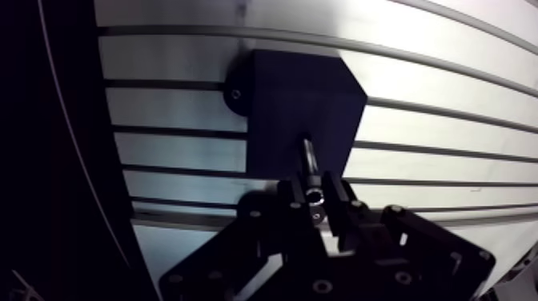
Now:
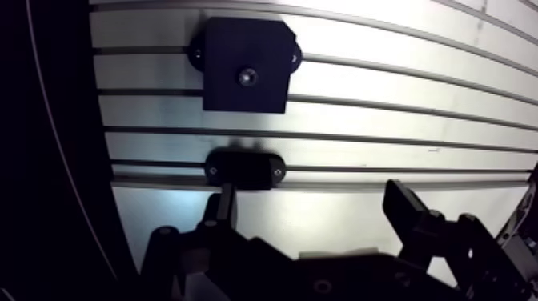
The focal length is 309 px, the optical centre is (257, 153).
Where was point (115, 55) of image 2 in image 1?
[133, 89]
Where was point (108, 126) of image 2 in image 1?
[127, 164]
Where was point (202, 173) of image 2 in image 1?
[233, 214]
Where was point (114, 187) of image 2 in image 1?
[136, 225]
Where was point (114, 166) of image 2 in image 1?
[134, 203]
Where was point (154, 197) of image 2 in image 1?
[179, 235]
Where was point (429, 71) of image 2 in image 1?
[485, 115]
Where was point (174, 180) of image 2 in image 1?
[201, 219]
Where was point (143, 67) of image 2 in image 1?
[168, 104]
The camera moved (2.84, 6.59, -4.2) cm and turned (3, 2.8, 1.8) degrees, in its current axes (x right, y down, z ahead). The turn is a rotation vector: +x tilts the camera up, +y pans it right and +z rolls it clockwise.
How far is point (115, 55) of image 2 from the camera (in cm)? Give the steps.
Match in image 1: (133, 89)
Lens distortion: too large to triangulate
Estimated depth ≈ 29.7 cm
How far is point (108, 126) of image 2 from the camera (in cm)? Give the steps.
Match in image 1: (127, 164)
Lens distortion: too large to triangulate
Estimated depth ≈ 34.4 cm
